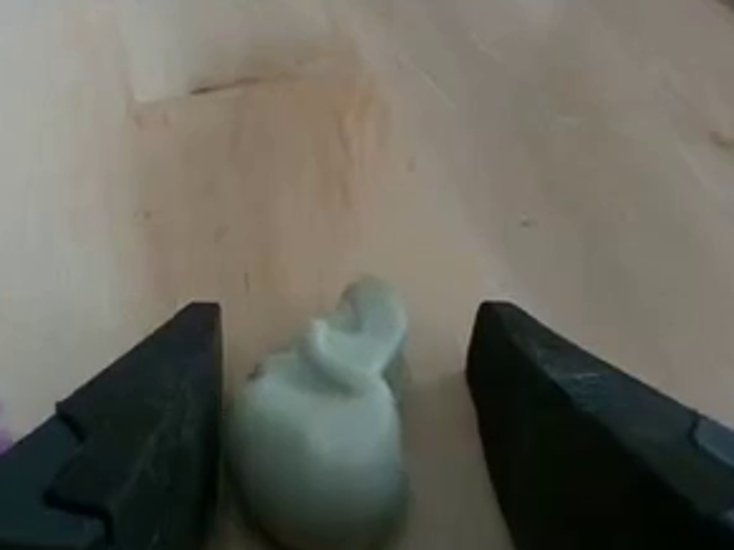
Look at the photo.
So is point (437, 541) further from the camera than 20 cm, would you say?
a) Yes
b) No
b) No
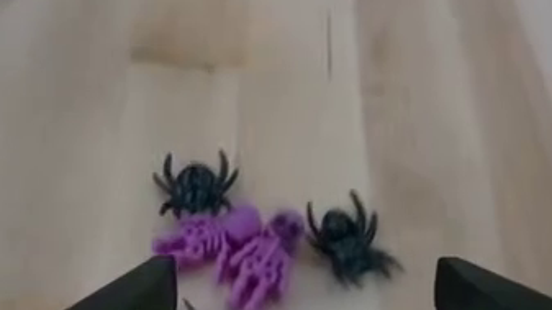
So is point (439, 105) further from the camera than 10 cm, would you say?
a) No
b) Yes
b) Yes
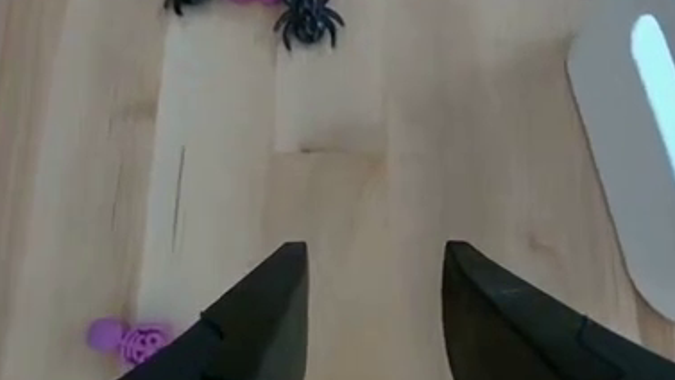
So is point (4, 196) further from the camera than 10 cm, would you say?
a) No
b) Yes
b) Yes
